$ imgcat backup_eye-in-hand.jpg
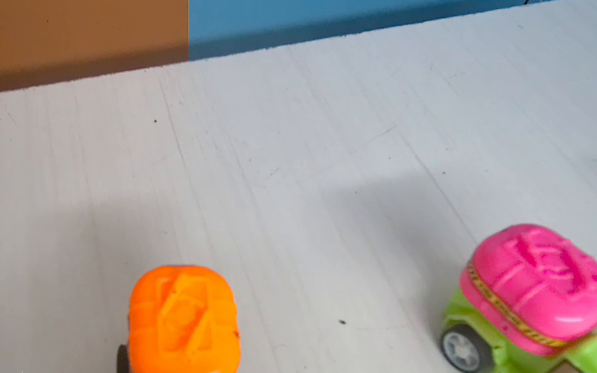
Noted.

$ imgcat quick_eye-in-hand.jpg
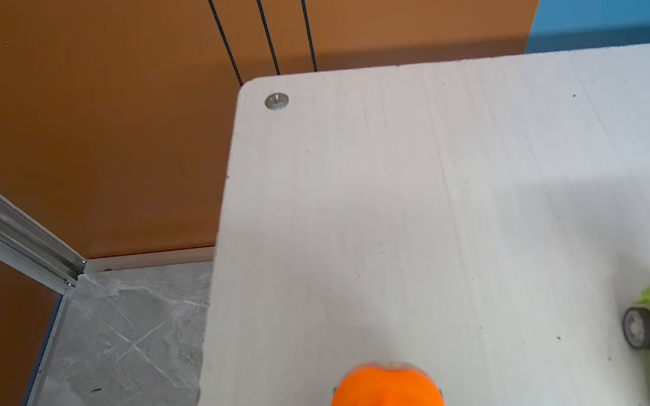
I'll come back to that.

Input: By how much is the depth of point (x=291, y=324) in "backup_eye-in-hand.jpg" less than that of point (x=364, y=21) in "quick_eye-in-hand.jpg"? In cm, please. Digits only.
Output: 20.8
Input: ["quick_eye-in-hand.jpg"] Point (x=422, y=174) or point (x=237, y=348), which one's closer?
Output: point (x=237, y=348)
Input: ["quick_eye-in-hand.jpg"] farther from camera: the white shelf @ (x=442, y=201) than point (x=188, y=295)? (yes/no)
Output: No
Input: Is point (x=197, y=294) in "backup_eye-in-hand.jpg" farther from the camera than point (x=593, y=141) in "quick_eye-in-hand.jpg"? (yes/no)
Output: No
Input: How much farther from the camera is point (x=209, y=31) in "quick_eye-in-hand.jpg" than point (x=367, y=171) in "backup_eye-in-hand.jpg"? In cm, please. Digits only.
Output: 17.5
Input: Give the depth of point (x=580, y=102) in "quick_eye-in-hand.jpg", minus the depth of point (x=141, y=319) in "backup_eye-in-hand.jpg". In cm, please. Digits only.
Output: 8.4
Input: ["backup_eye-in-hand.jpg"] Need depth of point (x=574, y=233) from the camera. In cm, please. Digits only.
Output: 18.1
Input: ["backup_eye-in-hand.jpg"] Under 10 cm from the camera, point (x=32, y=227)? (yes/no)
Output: No
